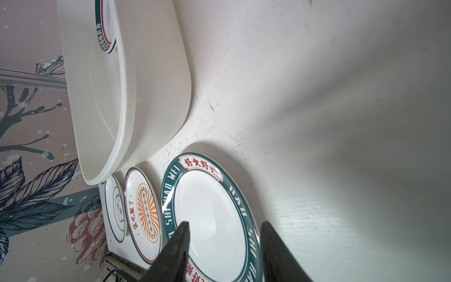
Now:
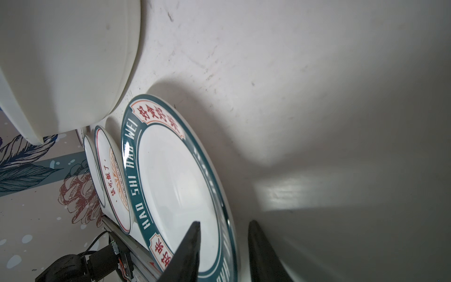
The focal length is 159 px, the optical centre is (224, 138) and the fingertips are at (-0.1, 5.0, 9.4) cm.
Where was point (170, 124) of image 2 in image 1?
[211, 171]
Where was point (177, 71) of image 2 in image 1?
[215, 138]
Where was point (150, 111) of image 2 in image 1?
[194, 162]
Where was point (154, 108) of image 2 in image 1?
[199, 161]
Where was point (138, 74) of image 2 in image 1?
[181, 134]
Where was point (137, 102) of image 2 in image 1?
[186, 156]
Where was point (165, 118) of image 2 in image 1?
[207, 167]
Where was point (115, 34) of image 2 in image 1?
[178, 117]
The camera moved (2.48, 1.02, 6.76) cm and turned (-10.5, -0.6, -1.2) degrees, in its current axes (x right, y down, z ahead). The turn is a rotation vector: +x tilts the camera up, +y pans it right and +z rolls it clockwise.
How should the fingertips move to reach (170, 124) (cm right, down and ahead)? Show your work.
Match in image 1: (211, 171)
Lens distortion: small
Without the rotation = (211, 171) rotated by (10.5, 0.6, 1.2) degrees = (213, 141)
Disparity in x = 213 - 170 = 43 px
Pixels from centre = 213 - 224 = -11 px
Depth = (focal length * move right - pixels from centre * move ahead) / disparity = (159 * 2.48 - (-11) * 6.76) / 43 = (394.32 - (-74.36)) / 43 = 468.68 / 43 = 10.9 cm
Right of the camera = (x - centre x) * depth / focal length = (170 - 224) * 10.9 / 159 = -3.7 cm
Down from the camera = (y - centre y) * depth / focal length = (124 - 138) * 10.9 / 159 = -1.0 cm
Offset = (right, down, depth) - fingertips = (-3.7, -1.0, 10.9) - (-0.1, 5.0, 9.4) = (-3.6, -6.0, 1.5) cm
Between the fingers? no
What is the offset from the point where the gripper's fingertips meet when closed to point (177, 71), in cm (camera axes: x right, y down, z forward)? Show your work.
Match in image 1: (215, 138)
Lens distortion: small
Without the rotation = (215, 138) rotated by (10.5, 0.6, 1.2) degrees = (217, 108)
Disparity in x = 217 - 177 = 40 px
Pixels from centre = 217 - 224 = -7 px
Depth = (focal length * move right - pixels from centre * move ahead) / disparity = (159 * 2.48 - (-7) * 6.76) / 40 = (394.32 - (-47.32)) / 40 = 441.64 / 40 = 11.0 cm
Right of the camera ≈ -3.2 cm
Down from the camera ≈ -4.4 cm
Offset = (right, down, depth) - fingertips = (-3.2, -4.4, 11.0) - (-0.1, 5.0, 9.4) = (-3.1, -9.4, 1.6) cm
Between the fingers? no
